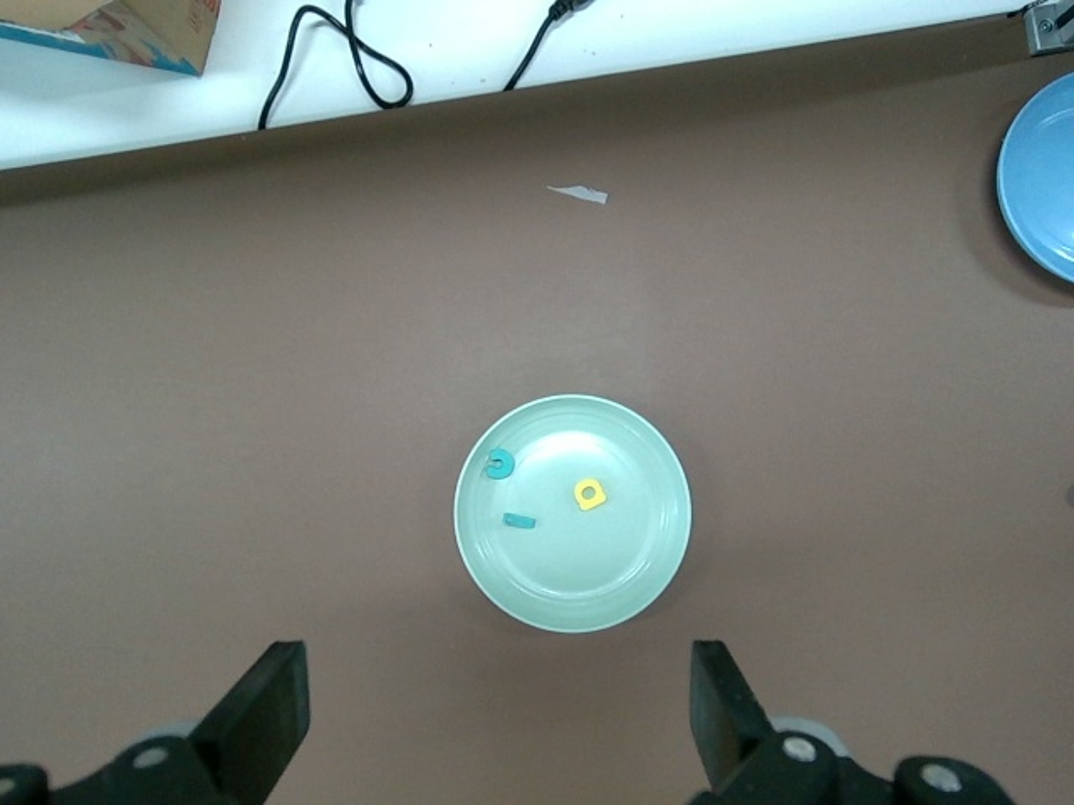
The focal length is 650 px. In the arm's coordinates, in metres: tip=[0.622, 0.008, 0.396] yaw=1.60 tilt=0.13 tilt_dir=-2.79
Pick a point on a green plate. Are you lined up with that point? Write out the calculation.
Green plate: pixel (571, 597)
Spot straight below the gripper: (551, 497)
Offset right in the image ≈ 0.016 m
Offset up in the image ≈ -0.084 m
Image right, in the arm's axes = (cos(yaw), sin(yaw)) = (cos(1.60), sin(1.60)) = (-0.029, 1.000)
Image up, in the arm's axes = (-sin(yaw), cos(yaw)) = (-1.000, -0.029)
Move = offset right × image right + offset up × image up = 0.016 × (-0.029, 1.000) + (-0.084) × (-1.000, -0.029) = (0.084, 0.018) m
Goal = tip + move = (0.622, 0.008) + (0.084, 0.018) = (0.706, 0.026) m
Distance to move = √(0.084² + 0.018²) = 0.086 m
Lined up (within 0.02 m)? 0.086 ≥ 0.02, so no
